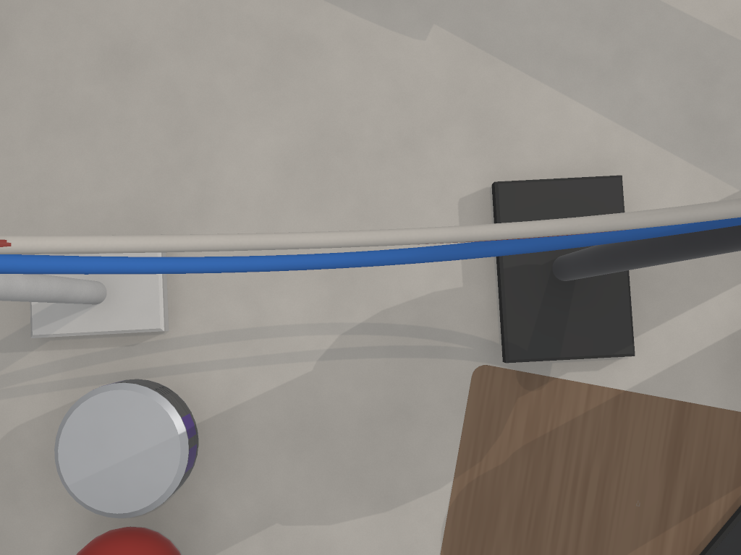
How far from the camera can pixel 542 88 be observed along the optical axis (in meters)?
0.496

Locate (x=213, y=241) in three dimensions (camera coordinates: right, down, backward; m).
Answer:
(-0.047, -0.011, -0.214)

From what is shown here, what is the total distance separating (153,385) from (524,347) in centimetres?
24.5

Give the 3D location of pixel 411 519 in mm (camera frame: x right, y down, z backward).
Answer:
(28, 163, -480)

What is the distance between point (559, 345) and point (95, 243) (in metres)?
0.342

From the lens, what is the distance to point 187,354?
48.6 centimetres

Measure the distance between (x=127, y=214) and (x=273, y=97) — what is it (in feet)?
0.423

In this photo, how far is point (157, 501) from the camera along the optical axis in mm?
447

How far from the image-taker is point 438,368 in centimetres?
48.6

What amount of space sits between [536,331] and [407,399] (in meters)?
0.098

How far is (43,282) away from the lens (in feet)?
1.253

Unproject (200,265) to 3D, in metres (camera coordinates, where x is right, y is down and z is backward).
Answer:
(-0.070, -0.005, -0.292)

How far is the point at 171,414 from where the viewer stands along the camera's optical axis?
0.450 meters

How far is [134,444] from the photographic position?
448 mm

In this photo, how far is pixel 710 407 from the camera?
48.5cm

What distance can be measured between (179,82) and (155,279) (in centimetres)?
13.9

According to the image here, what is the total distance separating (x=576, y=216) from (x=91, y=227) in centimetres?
33.0

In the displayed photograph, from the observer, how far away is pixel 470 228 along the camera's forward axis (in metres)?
0.226
